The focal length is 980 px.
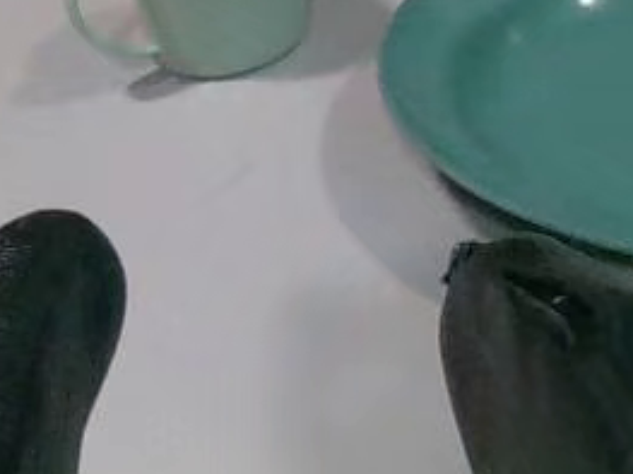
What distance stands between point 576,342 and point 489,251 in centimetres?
1.8

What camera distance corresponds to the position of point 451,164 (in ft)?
1.01

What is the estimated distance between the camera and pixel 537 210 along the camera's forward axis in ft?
0.96

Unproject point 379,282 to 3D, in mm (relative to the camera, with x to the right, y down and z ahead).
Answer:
(19, 14, 311)

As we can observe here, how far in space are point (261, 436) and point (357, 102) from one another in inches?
6.43

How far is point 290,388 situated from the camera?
0.932 ft

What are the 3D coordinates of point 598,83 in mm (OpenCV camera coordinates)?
(102, -57, 372)

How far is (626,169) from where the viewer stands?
333mm

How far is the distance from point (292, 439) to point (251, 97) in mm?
177

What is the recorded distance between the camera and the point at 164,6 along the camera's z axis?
0.40 meters

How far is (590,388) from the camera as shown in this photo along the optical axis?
2.92 inches

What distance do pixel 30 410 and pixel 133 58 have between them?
0.37 m

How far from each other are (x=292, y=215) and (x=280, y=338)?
2.25 inches

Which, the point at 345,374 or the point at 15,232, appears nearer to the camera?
the point at 15,232

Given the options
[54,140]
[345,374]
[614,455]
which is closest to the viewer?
[614,455]

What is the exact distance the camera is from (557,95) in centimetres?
36.8

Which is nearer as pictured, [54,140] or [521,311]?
[521,311]

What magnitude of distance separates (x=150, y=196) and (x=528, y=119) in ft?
0.46

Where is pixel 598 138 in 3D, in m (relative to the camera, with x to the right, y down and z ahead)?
(0.095, -0.034, 0.347)

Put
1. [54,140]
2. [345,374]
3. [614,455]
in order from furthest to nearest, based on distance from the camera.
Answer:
[54,140]
[345,374]
[614,455]

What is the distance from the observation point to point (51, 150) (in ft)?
1.30

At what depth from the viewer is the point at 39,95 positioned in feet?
1.42
